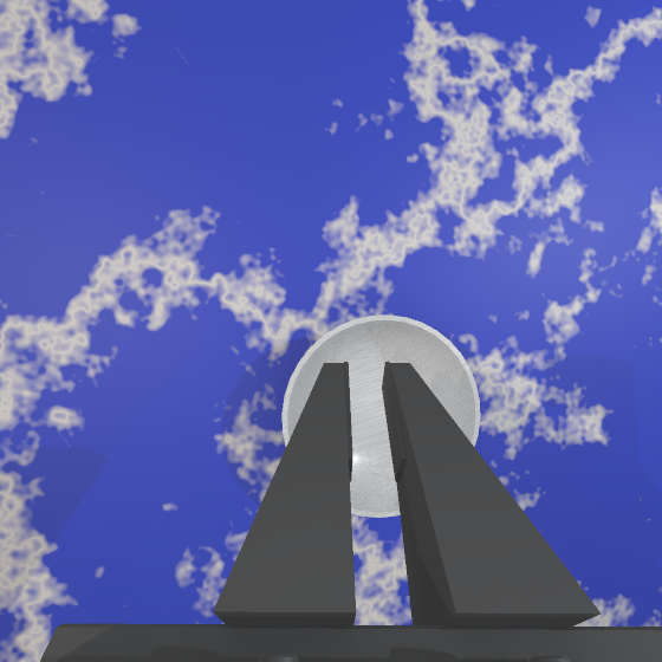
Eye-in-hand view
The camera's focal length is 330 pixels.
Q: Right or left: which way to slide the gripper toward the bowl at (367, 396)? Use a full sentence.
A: The side of the gripper that the bowl is on is the right.
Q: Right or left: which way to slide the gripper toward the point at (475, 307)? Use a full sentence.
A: The side of the gripper that the point at (475, 307) is on is the right.
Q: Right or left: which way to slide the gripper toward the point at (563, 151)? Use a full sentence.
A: The side of the gripper that the point at (563, 151) is on is the right.
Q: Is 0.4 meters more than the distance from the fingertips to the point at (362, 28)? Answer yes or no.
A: Yes.
